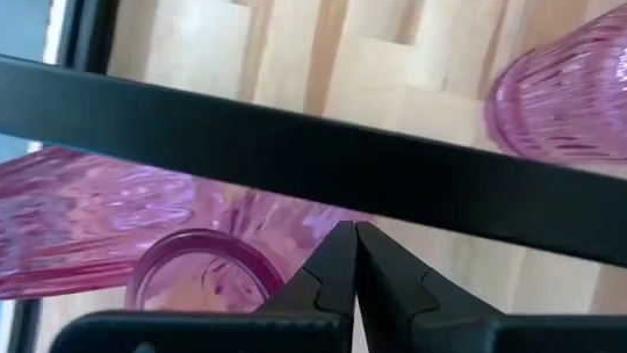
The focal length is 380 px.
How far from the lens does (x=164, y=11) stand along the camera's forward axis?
0.758 feet

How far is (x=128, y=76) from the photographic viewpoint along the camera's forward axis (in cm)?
23.6

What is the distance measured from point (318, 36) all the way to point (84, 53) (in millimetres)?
141

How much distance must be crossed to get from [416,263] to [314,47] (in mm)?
176

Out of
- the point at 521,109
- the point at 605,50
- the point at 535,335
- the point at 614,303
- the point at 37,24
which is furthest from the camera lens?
the point at 37,24

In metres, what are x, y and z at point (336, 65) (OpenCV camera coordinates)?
(0.014, -0.066, 0.223)

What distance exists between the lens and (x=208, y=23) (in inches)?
9.01

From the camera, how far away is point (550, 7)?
207 mm

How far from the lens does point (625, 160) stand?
13.7cm

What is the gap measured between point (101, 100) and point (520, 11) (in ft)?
0.76

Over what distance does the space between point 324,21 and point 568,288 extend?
8.40 inches

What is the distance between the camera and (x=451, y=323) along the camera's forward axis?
47 millimetres

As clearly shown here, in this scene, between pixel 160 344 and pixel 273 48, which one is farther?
pixel 273 48

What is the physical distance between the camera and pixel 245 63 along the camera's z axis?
22.8 cm

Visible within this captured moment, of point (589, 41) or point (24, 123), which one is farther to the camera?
point (589, 41)

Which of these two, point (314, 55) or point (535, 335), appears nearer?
point (535, 335)

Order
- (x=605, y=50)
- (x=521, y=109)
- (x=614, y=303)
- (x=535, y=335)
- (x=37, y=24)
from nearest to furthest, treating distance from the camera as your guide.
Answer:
(x=535, y=335) → (x=605, y=50) → (x=521, y=109) → (x=614, y=303) → (x=37, y=24)

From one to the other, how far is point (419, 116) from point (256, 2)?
119 millimetres

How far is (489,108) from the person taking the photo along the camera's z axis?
0.21 metres

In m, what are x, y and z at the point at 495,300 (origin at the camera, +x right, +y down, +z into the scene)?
(0.109, 0.074, 0.221)

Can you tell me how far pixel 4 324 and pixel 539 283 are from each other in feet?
1.09

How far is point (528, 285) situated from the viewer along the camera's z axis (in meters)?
0.22

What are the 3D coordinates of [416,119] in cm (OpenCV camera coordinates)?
(6.1, -3.4, 22.0)
